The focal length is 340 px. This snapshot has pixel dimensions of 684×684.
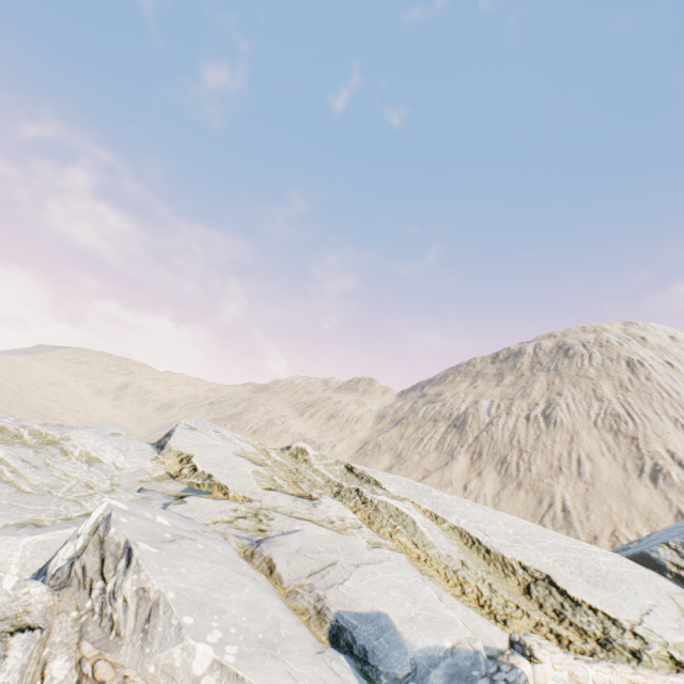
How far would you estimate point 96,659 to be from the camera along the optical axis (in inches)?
160

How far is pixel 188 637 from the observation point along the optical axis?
13.6 feet

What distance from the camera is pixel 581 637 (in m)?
9.13

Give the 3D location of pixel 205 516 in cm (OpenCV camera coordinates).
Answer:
(-379, 487, 952)

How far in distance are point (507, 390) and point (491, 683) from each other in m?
68.8

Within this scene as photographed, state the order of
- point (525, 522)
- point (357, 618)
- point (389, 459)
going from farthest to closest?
1. point (389, 459)
2. point (525, 522)
3. point (357, 618)

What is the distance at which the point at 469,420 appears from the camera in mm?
58750

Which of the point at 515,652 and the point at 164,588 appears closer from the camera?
the point at 164,588

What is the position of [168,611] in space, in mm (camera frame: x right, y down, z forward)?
(-2220, 3449, 4371)

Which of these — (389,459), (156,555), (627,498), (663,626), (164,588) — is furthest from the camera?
(389,459)

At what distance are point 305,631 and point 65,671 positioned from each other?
3.14 m

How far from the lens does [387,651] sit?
219 inches

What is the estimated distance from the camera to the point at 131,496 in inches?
377

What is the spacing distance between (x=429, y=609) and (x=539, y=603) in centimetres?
620

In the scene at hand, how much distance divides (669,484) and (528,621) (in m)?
40.8

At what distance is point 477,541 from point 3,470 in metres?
14.4

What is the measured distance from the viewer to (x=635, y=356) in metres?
62.0

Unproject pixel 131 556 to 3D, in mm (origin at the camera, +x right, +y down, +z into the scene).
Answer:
(-2938, 2998, 4785)

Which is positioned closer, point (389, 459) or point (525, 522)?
point (525, 522)

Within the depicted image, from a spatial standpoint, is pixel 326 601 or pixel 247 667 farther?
pixel 326 601

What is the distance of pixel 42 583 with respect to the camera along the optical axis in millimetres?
4621

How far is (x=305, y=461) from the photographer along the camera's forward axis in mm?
15086

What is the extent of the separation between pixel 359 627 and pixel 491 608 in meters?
6.30
